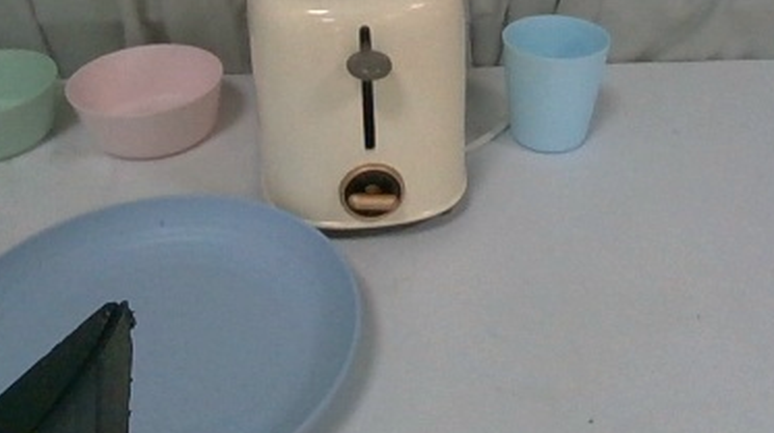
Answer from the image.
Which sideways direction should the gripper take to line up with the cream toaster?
Left.
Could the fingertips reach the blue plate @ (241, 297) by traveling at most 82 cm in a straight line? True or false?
True.
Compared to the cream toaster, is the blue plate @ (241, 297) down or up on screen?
Down.
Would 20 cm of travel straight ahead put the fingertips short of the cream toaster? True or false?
True.
